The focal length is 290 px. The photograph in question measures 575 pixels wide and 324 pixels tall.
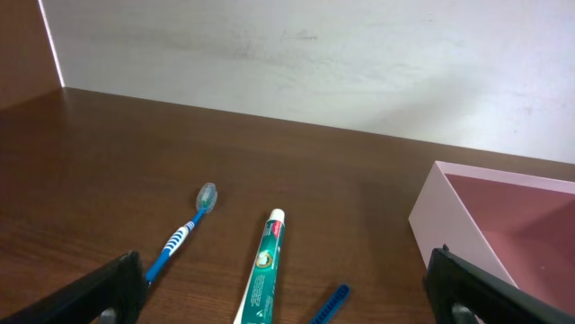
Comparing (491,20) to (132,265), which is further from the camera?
(491,20)

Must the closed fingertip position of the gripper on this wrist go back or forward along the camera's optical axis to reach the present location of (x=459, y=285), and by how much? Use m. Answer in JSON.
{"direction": "back", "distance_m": 0.017}

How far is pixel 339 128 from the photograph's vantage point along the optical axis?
2.056ft

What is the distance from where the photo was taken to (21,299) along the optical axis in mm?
239

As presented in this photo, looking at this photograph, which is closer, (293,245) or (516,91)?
(293,245)

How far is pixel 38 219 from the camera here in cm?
31.3

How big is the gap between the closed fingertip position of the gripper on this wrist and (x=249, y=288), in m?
0.186

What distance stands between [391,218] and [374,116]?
279 mm

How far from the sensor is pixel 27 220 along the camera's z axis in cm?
31.0

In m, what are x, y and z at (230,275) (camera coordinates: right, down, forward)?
(-0.057, 0.110, 0.283)

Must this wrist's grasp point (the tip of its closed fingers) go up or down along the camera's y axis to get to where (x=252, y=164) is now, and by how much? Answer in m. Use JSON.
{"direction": "up", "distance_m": 0.031}

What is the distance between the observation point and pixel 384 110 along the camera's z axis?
0.596 metres

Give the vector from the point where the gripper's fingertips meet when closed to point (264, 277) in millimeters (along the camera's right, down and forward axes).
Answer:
(-21, 71, 171)

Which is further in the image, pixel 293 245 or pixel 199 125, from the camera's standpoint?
pixel 199 125

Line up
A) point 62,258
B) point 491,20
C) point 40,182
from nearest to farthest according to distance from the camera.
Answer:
point 62,258 < point 40,182 < point 491,20

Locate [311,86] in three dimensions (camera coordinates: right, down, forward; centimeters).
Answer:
(4.6, -15.3, 58.8)

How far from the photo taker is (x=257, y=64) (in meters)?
0.575

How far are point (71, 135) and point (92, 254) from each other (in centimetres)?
28.0

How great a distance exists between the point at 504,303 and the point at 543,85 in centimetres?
66.4

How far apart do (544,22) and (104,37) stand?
31.73 inches

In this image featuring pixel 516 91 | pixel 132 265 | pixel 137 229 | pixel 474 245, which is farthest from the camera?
pixel 516 91

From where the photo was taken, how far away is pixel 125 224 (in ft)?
1.056

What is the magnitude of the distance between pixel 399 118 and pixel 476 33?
19.3 centimetres

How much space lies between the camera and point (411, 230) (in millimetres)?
372

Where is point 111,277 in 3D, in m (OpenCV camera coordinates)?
(-0.048, 0.031, 0.078)

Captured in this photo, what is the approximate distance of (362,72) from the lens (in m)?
0.563

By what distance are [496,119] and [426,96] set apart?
0.152 m
